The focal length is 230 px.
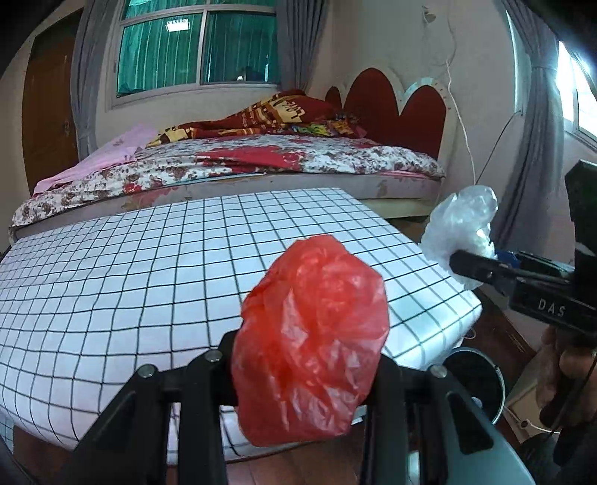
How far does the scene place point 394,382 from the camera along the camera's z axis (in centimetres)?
6.5

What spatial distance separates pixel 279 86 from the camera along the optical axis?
170.3 centimetres

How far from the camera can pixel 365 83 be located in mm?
1242

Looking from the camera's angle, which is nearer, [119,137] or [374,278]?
[374,278]

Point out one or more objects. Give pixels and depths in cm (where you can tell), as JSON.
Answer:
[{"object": "bed", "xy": [232, 163], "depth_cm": 60.6}, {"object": "dark round bin", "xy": [473, 369]}, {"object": "clear plastic bag", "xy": [459, 224]}, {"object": "grid-patterned tabletop", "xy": [148, 262], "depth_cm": 33.2}]

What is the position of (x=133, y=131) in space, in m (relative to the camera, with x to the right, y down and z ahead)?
(-1.211, -0.944, 1.244)

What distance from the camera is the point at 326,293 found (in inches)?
3.21

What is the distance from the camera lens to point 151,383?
0.060 m

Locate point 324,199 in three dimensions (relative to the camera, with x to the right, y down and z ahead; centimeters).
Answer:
(8.5, -14.4, 58.0)

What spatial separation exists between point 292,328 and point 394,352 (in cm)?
20.4

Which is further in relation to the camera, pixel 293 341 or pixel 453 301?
pixel 453 301

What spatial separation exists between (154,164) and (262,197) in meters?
0.342

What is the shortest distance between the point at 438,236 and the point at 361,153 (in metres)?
0.773

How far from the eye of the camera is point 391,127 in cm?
115.9

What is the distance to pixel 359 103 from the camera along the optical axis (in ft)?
4.499

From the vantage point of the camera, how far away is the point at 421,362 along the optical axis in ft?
0.714

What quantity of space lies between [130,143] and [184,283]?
4.760 ft

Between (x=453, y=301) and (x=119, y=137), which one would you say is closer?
(x=453, y=301)
